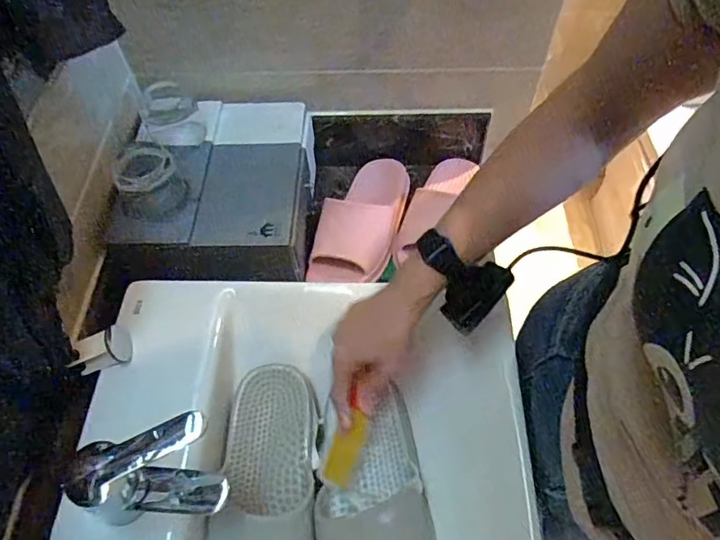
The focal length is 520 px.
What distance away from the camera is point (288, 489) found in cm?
50.3

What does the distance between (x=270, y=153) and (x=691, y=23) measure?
0.505 m

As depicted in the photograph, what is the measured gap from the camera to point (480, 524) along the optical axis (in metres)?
0.526

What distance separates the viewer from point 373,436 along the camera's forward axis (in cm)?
50.4

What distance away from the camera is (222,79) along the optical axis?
0.710 m

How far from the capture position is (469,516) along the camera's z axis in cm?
53.1

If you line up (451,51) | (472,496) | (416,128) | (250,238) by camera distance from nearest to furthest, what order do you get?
(472,496) → (250,238) → (451,51) → (416,128)

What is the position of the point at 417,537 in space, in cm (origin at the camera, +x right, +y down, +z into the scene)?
(4.8, 22.6, 43.8)

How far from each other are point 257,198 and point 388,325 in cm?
27.4

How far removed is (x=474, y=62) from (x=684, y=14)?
17.30 inches

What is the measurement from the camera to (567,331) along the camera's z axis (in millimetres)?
435

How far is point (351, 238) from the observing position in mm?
702

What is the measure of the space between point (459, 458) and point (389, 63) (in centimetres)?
50.6

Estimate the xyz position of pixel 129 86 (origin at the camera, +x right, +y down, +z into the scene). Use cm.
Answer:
(-30.0, -23.9, 67.6)

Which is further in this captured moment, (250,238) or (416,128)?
(416,128)

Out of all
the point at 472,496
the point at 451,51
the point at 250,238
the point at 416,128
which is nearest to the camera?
the point at 472,496

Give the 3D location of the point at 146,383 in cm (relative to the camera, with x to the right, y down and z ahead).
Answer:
(-21.9, 11.6, 53.2)

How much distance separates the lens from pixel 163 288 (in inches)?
23.08

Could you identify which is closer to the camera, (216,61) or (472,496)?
(472,496)

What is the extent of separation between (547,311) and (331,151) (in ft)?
1.499

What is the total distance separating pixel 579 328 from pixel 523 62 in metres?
0.425

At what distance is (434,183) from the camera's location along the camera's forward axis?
775mm

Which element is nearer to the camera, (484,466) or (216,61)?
(484,466)
